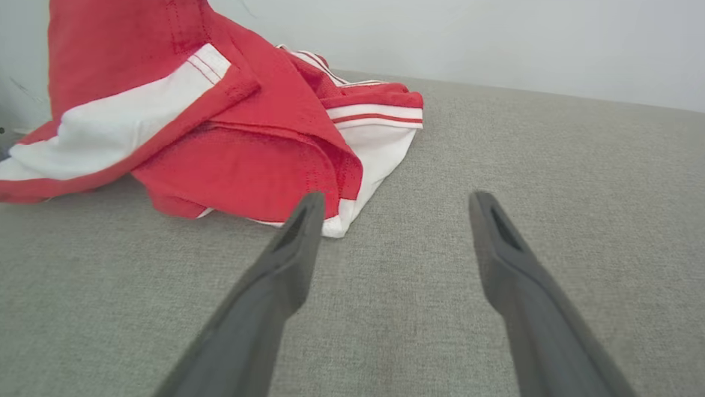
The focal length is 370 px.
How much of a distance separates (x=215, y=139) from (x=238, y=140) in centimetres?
1.3

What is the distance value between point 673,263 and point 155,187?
0.330 meters

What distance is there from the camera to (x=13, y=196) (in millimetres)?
248

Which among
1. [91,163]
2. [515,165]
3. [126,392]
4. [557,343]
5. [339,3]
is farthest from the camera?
[339,3]

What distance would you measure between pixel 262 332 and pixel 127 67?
0.209 m

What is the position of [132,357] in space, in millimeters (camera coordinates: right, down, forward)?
(-107, 77, 195)

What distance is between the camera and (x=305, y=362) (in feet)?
0.633

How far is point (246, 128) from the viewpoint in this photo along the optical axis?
0.718 feet

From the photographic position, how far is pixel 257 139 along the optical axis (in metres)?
0.225

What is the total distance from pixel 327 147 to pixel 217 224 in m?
0.086

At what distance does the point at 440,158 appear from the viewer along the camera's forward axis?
291mm

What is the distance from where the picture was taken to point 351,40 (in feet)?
1.864

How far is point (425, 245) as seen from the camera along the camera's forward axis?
0.766 feet

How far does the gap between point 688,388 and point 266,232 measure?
254 millimetres

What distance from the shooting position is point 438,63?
576mm

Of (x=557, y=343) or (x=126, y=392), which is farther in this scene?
(x=126, y=392)

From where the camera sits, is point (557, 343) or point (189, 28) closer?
point (557, 343)

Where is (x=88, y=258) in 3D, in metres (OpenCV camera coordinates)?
(-0.155, 0.035, 0.232)

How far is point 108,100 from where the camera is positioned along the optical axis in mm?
213

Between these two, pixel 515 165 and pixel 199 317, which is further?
pixel 515 165

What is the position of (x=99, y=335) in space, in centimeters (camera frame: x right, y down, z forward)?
(-12.8, 6.9, 20.2)

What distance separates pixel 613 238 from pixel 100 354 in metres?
0.309

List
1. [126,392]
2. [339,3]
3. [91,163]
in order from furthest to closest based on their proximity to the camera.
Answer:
[339,3], [91,163], [126,392]
